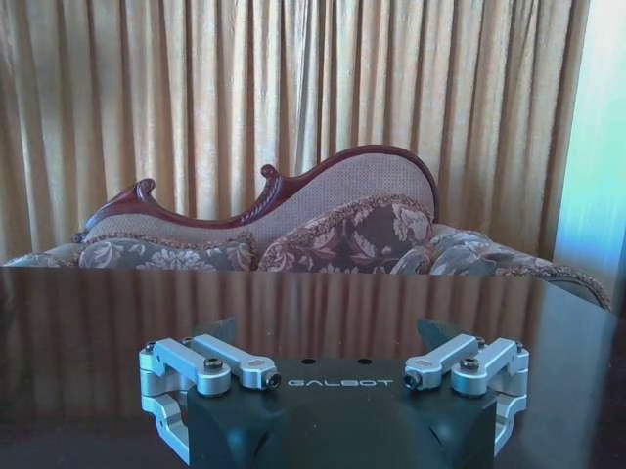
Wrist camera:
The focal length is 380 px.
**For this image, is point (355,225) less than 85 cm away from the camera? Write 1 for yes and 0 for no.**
0

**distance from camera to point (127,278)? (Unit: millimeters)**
About 567 mm from the camera.

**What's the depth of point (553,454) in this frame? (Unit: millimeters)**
I'd estimate 252 mm.

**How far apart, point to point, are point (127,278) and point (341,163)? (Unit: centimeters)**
It's about 134.0 cm.

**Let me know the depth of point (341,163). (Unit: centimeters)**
The depth is 177.3 cm.

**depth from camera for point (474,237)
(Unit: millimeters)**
About 1459 mm from the camera.

